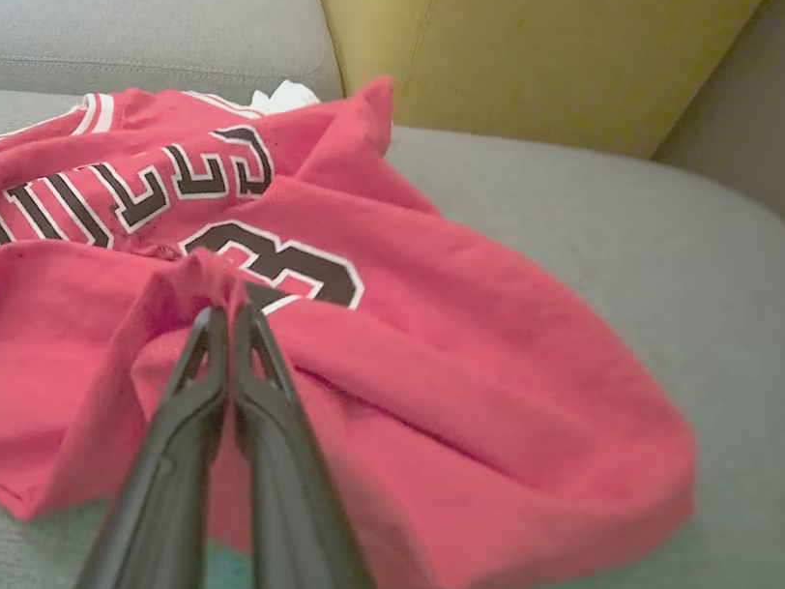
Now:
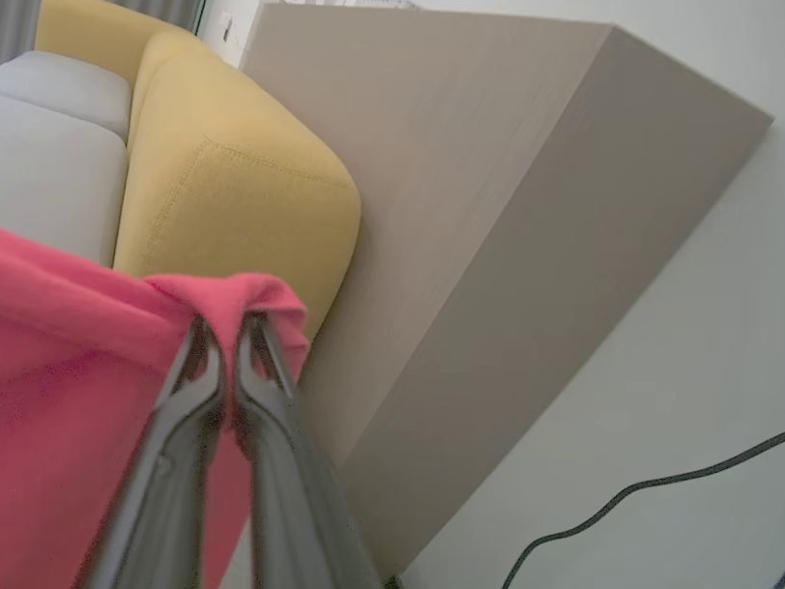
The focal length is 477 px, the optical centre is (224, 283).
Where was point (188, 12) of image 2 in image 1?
out of view
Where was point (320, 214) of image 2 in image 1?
out of view
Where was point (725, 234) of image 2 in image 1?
out of view
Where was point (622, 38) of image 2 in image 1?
out of view
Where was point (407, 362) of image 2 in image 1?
out of view
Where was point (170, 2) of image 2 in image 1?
out of view
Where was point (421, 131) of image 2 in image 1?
out of view
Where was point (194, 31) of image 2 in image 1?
out of view
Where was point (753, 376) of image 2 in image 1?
out of view
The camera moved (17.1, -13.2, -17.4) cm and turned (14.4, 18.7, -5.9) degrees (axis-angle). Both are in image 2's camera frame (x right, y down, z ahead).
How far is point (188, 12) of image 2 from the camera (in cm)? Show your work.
In image 1: out of view, so can't triangulate
Estimated depth ~ 335.9 cm
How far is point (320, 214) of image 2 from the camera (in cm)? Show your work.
In image 1: out of view, so can't triangulate
Estimated depth ~ 63.0 cm
